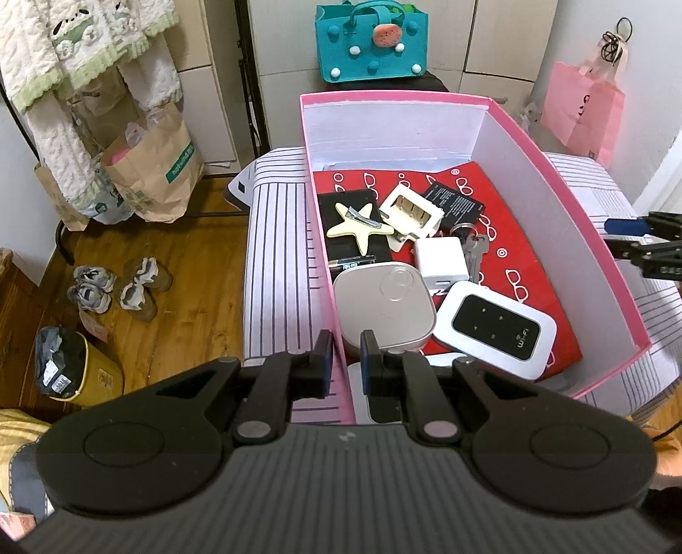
Prompt: Estimate the depth separation of the point at (150, 24) relative to the point at (464, 145).
Response: around 0.246 m

Prompt: Estimate how far from the lens the point at (379, 235) is.
Response: around 0.275 m

Prompt: how far away is the point at (99, 362) from the camera in this shot
Response: around 0.700 m

Prompt: the depth at the point at (319, 306)?
Response: around 0.261 m

Prompt: depth from camera for the point at (139, 126)
Response: around 0.828 m

Prompt: Say the depth of the point at (257, 121).
Response: around 1.046 m

Prompt: How far is the point at (150, 24) from the point at (139, 126)?
Response: around 0.356 m

